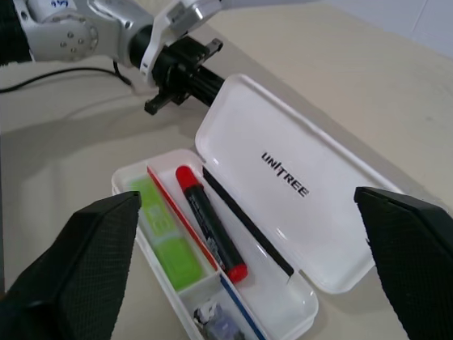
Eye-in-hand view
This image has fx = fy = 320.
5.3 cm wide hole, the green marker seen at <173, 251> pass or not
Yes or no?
Yes.
